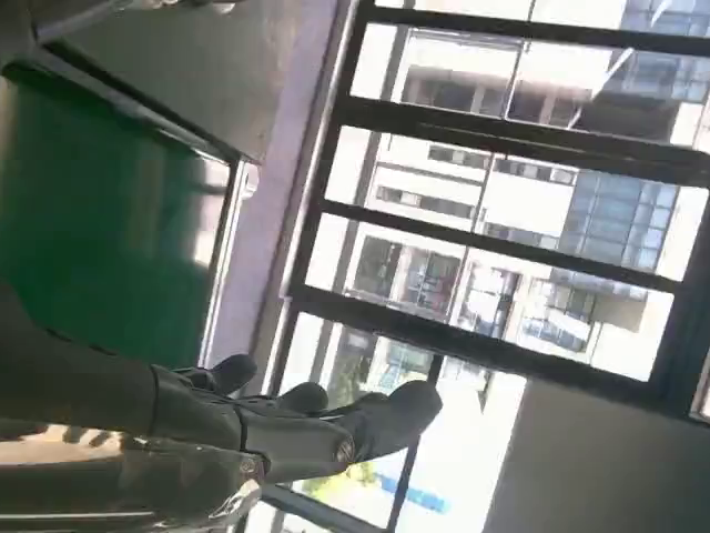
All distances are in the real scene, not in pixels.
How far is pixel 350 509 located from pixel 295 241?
1595 millimetres

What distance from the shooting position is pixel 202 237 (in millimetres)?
853

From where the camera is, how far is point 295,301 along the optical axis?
2.934m

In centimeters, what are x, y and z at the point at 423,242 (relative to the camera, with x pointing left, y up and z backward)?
(-38.0, 13.6, -278.7)

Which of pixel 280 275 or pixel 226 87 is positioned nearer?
pixel 226 87

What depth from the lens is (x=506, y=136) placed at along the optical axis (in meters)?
2.681

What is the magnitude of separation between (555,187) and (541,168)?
12.4 centimetres

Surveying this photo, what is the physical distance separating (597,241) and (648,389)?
29.71 inches

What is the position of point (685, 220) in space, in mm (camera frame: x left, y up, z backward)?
(-1607, 225, -2491)

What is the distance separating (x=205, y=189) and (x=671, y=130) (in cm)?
251.8

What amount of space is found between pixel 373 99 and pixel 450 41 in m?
0.529

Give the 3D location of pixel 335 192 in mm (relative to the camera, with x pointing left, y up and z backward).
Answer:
(126, 449, -2929)

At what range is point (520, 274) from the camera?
2.651m

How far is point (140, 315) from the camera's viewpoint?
2.417 feet

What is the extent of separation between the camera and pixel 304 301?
2.915 meters

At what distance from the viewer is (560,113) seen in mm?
2621

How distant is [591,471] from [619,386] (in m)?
0.437

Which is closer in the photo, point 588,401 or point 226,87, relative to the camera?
point 226,87

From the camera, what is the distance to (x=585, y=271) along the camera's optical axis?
257.8cm

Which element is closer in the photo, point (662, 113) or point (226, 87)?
point (226, 87)

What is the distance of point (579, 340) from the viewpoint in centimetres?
255.2
